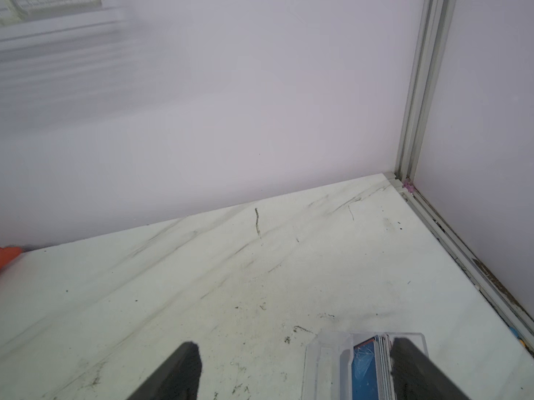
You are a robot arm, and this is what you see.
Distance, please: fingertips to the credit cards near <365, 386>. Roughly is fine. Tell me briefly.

Estimated at 7 in.

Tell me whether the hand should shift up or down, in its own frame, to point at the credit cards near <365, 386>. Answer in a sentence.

The gripper should go down.

